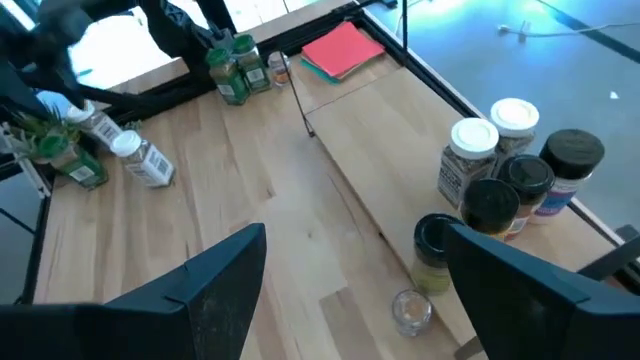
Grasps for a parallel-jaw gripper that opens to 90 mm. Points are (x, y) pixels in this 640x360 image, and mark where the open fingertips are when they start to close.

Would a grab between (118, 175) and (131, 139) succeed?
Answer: Yes

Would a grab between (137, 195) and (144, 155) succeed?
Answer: No

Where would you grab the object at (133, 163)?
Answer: [[117, 167], [153, 138]]

